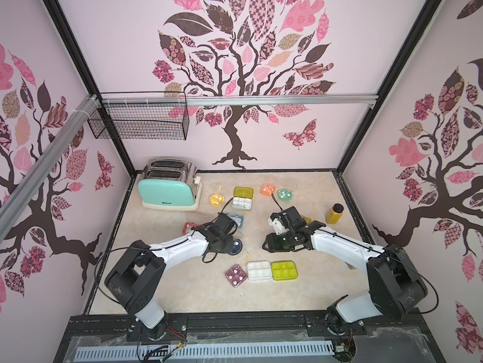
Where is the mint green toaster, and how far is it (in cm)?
(169, 184), 97.8 cm
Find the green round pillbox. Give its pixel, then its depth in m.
(284, 194), 1.127 m
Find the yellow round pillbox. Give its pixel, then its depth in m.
(216, 200), 1.096 m
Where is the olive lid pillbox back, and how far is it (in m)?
(242, 199), 1.103 m
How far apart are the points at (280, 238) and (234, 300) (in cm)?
29.1
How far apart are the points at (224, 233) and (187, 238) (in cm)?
17.3
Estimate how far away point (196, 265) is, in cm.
89.6
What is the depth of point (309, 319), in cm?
76.4
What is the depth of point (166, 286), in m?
0.851
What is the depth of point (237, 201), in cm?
109.1
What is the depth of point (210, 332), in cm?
74.1
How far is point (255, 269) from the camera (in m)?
0.870
